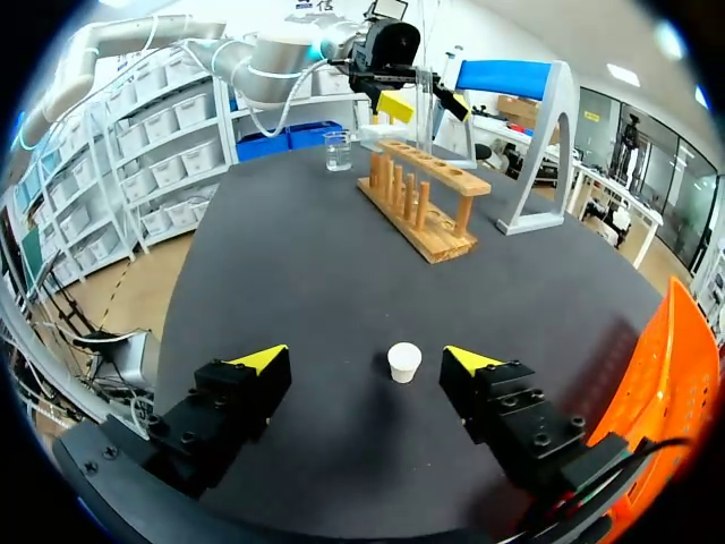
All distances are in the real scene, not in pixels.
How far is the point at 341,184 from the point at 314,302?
29.3 cm

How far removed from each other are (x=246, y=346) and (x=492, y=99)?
12.348 ft

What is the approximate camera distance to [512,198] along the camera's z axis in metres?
0.279

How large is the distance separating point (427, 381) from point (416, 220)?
0.178 m

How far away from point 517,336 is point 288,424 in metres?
0.194

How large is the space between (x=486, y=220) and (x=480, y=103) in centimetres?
327.6

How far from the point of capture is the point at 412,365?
0.137 meters

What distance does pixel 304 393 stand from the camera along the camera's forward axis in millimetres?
146

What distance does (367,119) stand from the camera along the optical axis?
2.091 m

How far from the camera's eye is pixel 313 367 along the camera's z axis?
16.3 centimetres

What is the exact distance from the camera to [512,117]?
7.962ft

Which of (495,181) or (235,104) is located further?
(235,104)

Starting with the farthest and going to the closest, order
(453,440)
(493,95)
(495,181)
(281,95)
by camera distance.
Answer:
(493,95) → (495,181) → (281,95) → (453,440)

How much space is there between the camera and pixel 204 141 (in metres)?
1.683

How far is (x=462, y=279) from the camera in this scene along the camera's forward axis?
0.757 ft

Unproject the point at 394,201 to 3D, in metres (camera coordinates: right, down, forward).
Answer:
(0.037, -0.085, 0.313)

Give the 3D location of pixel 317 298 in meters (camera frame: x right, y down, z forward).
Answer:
(-0.046, 0.031, 0.217)

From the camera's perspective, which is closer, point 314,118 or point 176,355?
point 176,355

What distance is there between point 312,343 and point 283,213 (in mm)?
241

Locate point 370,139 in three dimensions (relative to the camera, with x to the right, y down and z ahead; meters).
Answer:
(0.011, -0.365, 0.635)

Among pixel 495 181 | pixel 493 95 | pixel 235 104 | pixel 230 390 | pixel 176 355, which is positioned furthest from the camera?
pixel 493 95

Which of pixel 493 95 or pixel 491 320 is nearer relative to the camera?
pixel 491 320

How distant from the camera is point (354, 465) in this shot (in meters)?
0.106
